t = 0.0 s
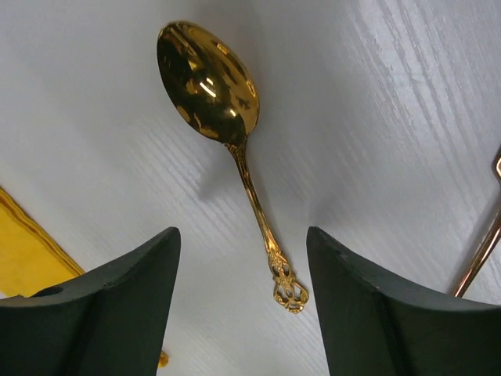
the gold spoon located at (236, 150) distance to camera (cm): 13.5
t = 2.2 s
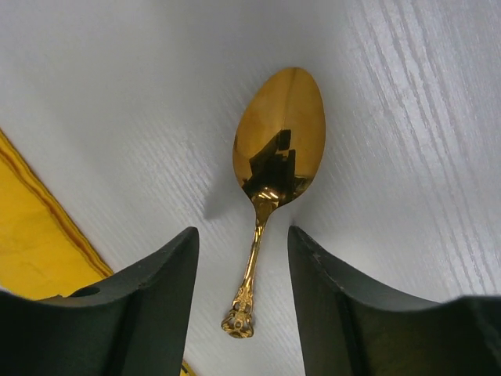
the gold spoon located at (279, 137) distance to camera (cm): 11.8
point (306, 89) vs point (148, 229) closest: point (306, 89)
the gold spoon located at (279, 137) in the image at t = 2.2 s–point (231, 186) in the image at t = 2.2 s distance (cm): 3.7
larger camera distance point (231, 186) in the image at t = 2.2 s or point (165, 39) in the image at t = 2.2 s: point (231, 186) in the image at t = 2.2 s
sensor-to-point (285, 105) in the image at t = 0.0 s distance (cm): 12.8
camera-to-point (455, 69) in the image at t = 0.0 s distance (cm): 11.0
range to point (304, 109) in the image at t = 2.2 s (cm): 11.5
